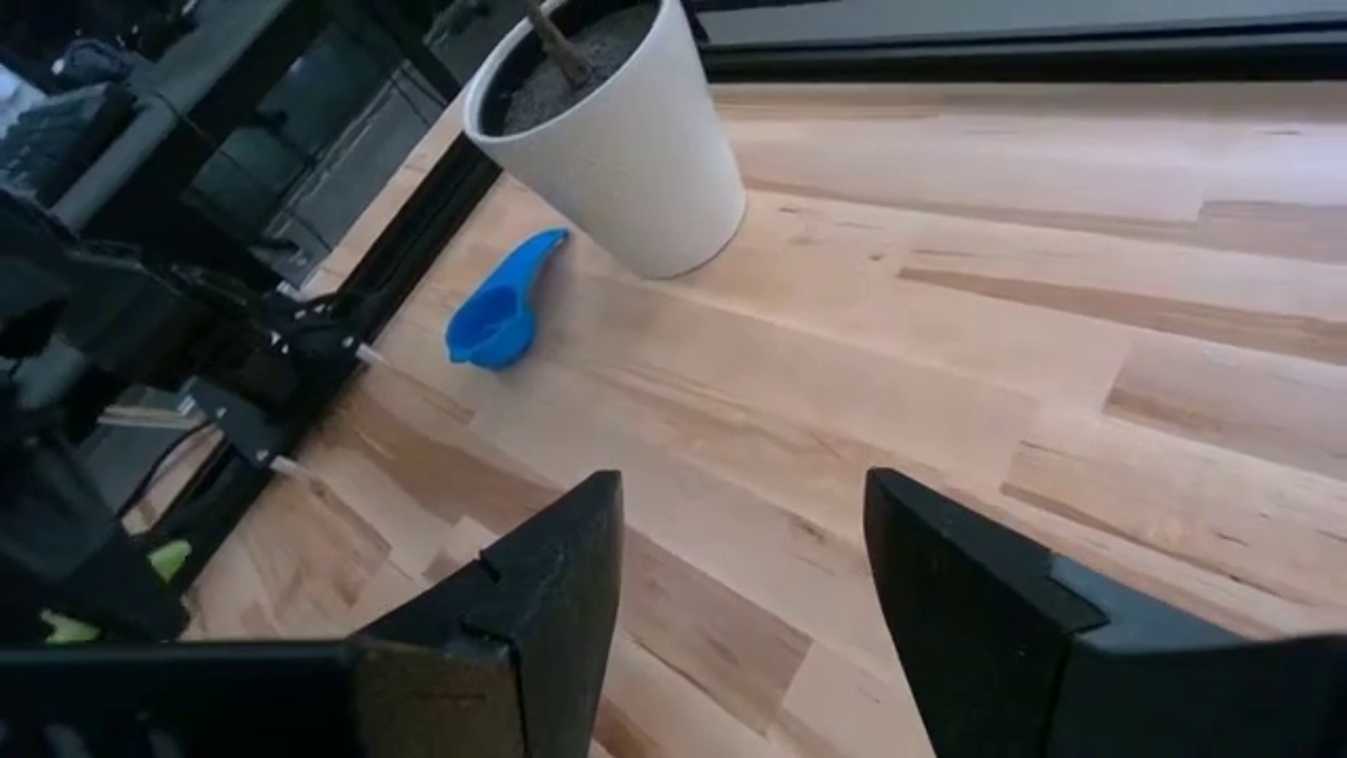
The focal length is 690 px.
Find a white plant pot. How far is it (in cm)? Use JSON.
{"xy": [613, 127], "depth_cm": 33.0}
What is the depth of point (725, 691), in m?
0.291
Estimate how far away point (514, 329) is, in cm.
45.1
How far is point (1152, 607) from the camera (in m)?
0.063
